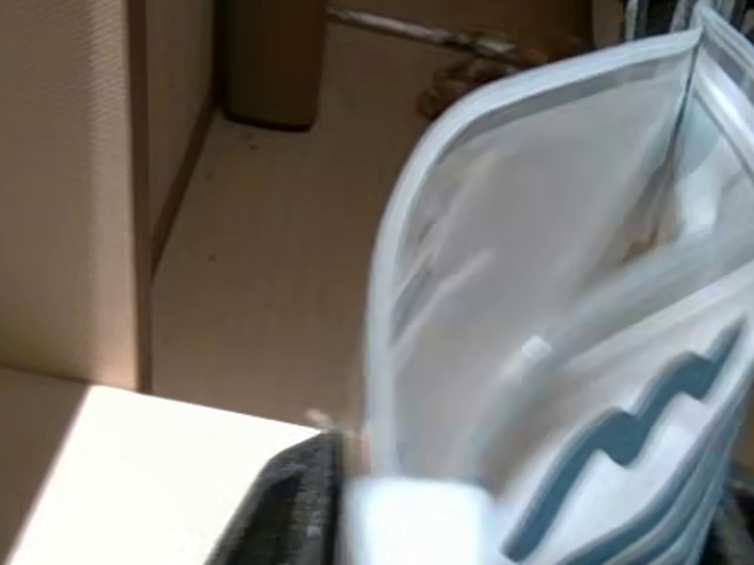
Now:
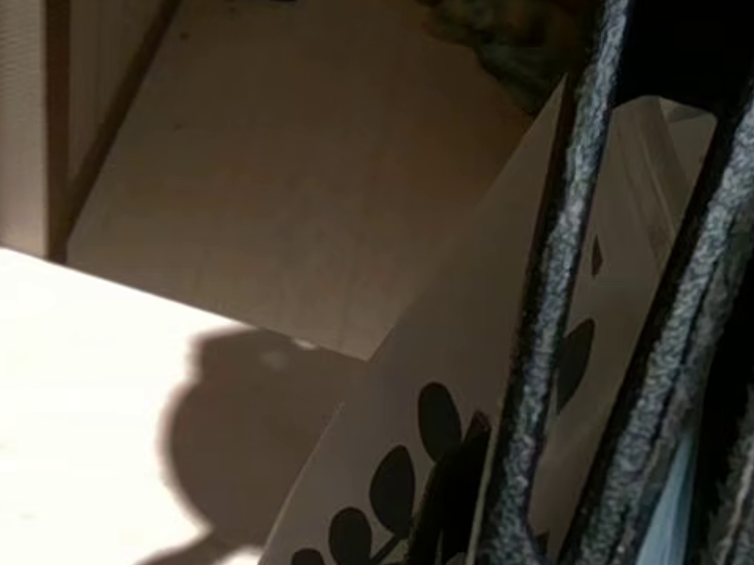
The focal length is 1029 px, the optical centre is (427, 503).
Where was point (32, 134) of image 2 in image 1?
[123, 287]
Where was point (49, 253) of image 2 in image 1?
[139, 386]
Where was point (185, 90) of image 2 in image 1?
[215, 225]
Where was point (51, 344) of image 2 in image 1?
[150, 466]
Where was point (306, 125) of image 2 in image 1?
[331, 244]
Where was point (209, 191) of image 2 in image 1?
[246, 316]
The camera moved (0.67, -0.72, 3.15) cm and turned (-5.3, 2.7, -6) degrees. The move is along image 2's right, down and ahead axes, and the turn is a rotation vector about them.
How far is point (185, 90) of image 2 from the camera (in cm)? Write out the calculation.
Same point in image 1: (215, 225)
Lens distortion: small
With the camera's turn undone = (215, 225) rotated by (5.3, -2.7, 6) degrees = (193, 92)
Parallax in x = 193 - 185 = 8 px, too small to triangulate
Depth ~ 163.0 cm
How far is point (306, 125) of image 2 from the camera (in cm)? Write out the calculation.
Same point in image 1: (331, 244)
Lens distortion: small
With the camera's turn undone = (331, 244) rotated by (5.3, -2.7, 6) degrees = (312, 127)
Parallax in x = 312 - 306 = 6 px, too small to triangulate
Depth ~ 166.2 cm
